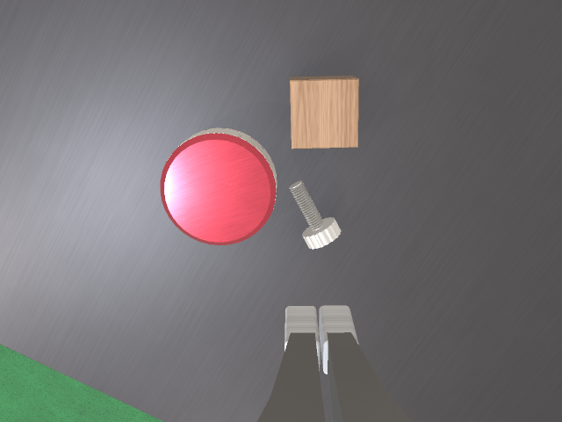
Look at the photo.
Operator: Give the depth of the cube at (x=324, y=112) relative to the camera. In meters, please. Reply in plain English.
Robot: The cube at (x=324, y=112) lies at roughly 0.357 m from the camera.
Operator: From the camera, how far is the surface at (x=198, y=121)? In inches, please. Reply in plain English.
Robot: From where the picture was taken, the surface at (x=198, y=121) is about 16.0 in away.
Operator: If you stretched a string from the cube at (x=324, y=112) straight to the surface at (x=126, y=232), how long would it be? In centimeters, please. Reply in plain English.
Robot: The distance from the cube at (x=324, y=112) to the surface at (x=126, y=232) is 19.2 cm.
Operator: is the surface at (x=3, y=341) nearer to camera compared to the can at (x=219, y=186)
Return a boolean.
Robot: False
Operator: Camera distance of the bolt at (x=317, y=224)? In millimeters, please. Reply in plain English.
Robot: Looking through the camera, the bolt at (x=317, y=224) is about 408 mm away.
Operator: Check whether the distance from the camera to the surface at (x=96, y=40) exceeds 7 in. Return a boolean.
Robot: True
